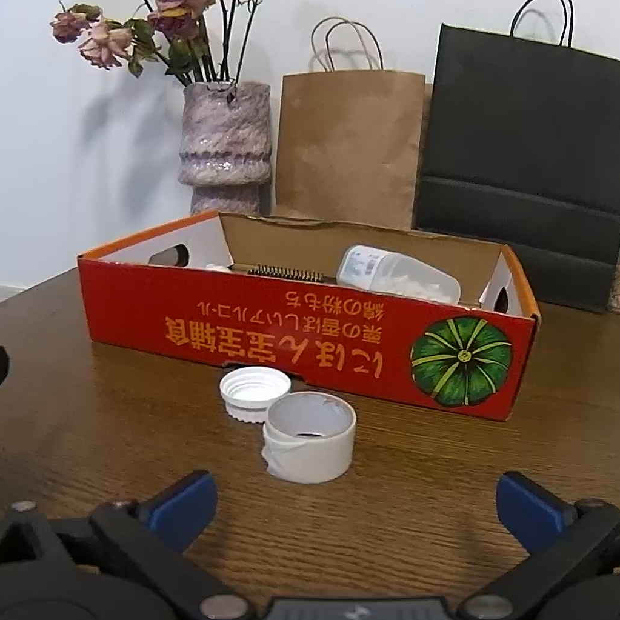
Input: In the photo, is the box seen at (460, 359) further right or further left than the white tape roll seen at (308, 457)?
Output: Right.
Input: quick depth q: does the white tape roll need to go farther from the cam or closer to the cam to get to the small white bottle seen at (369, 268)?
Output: Farther.
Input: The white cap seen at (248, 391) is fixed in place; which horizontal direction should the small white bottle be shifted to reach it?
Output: Left.
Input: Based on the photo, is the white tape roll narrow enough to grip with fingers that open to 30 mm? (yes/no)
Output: No.
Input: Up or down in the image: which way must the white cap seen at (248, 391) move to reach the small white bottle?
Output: Up.
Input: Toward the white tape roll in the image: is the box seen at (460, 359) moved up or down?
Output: Down.
